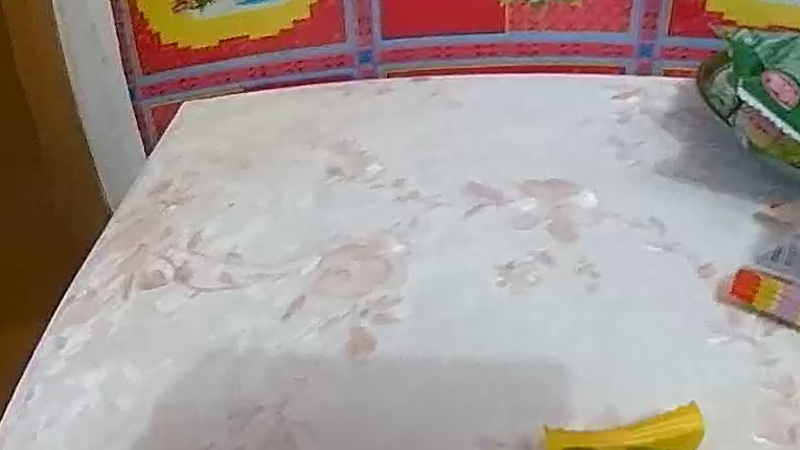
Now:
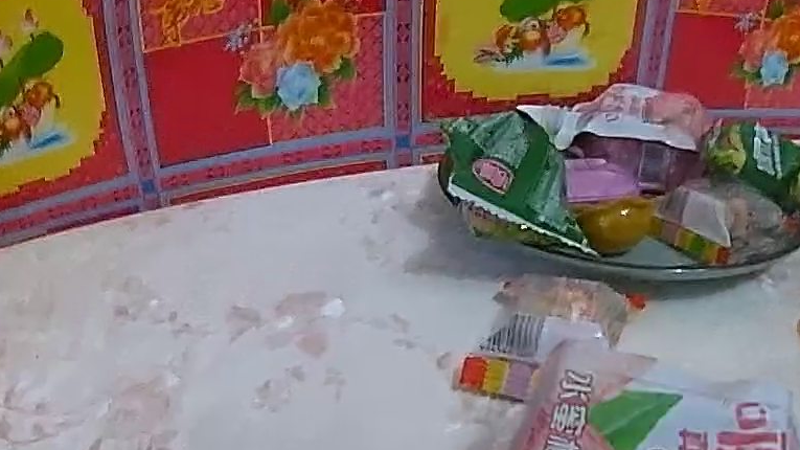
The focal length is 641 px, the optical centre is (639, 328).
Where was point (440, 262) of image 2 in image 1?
[695, 172]
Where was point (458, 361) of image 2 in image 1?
[727, 272]
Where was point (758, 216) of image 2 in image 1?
out of view
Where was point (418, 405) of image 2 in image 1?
[677, 312]
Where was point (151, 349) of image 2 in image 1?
[370, 212]
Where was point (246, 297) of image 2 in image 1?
[483, 175]
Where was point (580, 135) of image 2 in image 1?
out of view
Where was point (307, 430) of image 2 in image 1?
[556, 318]
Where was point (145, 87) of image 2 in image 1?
out of view
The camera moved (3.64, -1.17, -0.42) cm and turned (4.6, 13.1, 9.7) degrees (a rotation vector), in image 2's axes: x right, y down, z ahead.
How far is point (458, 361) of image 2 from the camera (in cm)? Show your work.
Match in image 1: (727, 272)
Lens distortion: small
With the camera's turn undone = (727, 272) rotated by (-4.6, -13.1, -9.7) degrees = (574, 322)
Shift in x = 574 − 458 = 116 px
Pixels from centre = 574 − 639 = -65 px
Depth = (focal length × move right − pixels from centre × move ahead) ÷ shift = (641 × 3.64 − (-65) × (-0.42)) ÷ 116 = (2333.24 − 27.3) ÷ 116 = 2305.94 ÷ 116 = 19.9 cm
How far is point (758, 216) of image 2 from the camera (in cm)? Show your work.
Match in image 1: out of view, so can't triangulate
Depth ≈ 25.9 cm
